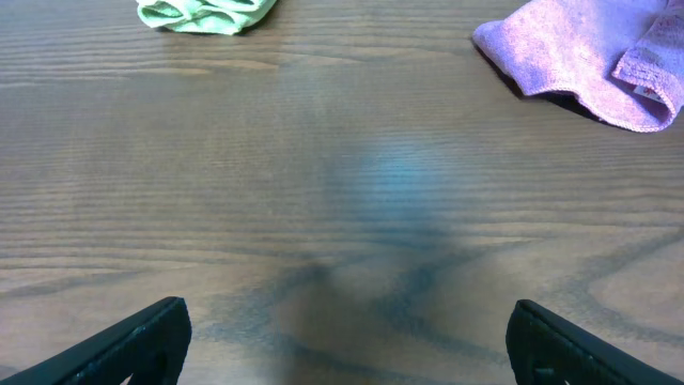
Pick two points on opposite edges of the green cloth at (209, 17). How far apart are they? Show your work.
Real size ~ 10.8 cm
Edges: (140, 17), (262, 17)
Size in the image = 262 - 140 = 122 px
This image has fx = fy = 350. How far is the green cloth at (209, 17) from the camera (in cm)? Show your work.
Depth = focal length * real size / size in the image = 350 * 10.8 / 122 = 31.0 cm
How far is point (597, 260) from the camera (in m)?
0.221
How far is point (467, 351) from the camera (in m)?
0.198
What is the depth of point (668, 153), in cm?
25.8
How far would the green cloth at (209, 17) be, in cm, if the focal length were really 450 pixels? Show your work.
Depth = focal length * real size / size in the image = 450 * 10.8 / 122 = 39.8 cm
